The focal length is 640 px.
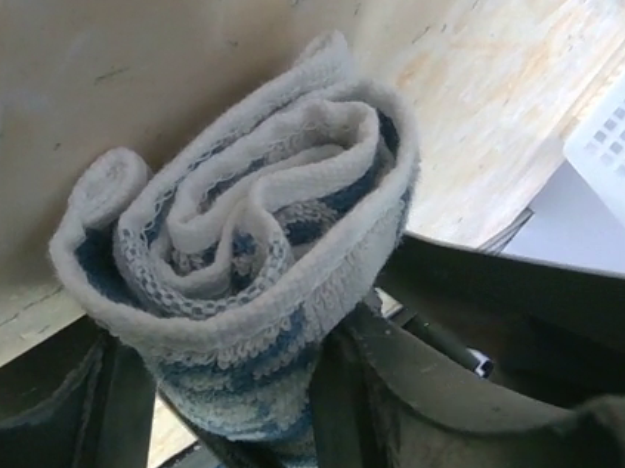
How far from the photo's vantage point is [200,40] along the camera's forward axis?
0.341 feet

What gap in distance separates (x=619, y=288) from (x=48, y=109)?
11.6 centimetres

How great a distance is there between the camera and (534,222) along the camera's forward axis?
0.787 metres

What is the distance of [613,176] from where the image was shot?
0.503 m

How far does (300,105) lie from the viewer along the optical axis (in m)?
0.119

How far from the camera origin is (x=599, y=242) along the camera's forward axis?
0.752 meters

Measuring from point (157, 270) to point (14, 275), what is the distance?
0.029 meters

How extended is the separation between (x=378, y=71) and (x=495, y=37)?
3.00 inches

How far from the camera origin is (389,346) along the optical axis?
0.316 feet

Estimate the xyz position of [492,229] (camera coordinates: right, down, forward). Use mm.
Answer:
(161, -5, 607)

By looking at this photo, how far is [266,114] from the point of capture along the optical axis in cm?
11.8

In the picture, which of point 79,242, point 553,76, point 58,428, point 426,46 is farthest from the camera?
point 553,76

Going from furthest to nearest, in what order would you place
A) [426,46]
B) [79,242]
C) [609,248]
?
1. [609,248]
2. [426,46]
3. [79,242]

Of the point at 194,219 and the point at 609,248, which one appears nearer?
the point at 194,219

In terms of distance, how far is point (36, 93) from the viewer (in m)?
0.084

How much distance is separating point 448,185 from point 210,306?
25.5 cm

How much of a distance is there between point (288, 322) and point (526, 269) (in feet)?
0.229

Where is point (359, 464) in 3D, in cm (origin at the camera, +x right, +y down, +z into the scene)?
(0.6, 2.9, 8.3)

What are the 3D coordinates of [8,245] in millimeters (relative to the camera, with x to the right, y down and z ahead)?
(-51, 2, 102)

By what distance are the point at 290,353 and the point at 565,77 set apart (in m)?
0.313

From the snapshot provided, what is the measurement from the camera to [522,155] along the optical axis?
44.6cm

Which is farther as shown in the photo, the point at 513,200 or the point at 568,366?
the point at 513,200

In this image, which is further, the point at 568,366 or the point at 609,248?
the point at 609,248
